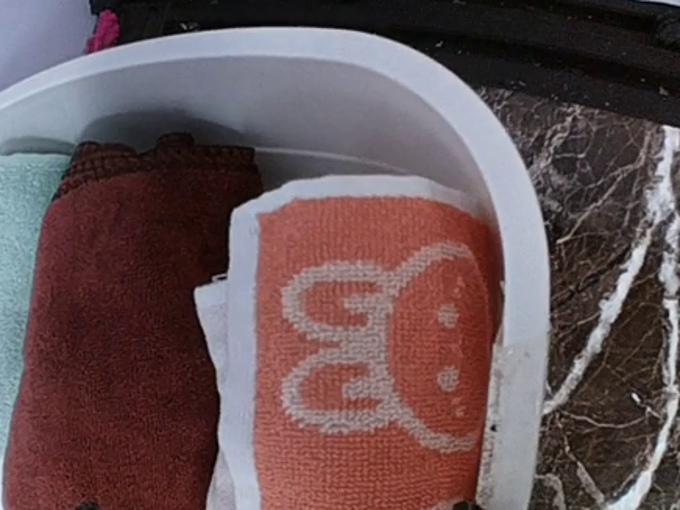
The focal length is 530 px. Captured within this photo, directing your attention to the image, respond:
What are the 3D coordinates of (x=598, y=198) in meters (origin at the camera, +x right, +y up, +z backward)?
(0.087, 0.019, -0.165)

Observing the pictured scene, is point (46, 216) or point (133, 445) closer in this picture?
point (133, 445)

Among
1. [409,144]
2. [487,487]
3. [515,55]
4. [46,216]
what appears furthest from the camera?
[515,55]

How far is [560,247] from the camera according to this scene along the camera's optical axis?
169 millimetres

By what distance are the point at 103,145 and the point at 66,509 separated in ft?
0.426

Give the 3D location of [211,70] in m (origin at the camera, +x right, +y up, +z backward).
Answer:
(-0.035, 0.052, -0.142)

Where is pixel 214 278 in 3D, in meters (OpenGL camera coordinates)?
(-0.040, -0.007, -0.167)

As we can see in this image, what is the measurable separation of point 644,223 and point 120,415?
18.2 cm

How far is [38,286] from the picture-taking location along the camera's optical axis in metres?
0.172

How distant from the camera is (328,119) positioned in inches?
5.83

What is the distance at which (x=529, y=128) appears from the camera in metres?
0.176

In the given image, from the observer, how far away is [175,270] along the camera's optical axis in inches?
6.47

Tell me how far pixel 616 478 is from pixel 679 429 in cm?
2.6

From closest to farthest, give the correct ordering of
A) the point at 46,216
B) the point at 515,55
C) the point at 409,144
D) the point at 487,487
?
the point at 487,487 → the point at 409,144 → the point at 46,216 → the point at 515,55

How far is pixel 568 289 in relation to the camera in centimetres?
16.7

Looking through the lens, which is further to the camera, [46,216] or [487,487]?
[46,216]

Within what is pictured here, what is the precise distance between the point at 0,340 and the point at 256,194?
0.429 feet

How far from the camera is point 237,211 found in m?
0.139

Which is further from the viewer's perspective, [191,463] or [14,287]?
[14,287]

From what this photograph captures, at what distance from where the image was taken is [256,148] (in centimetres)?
18.7

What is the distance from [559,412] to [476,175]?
10.0cm

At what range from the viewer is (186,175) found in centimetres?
17.0

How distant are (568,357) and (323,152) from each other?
0.105m
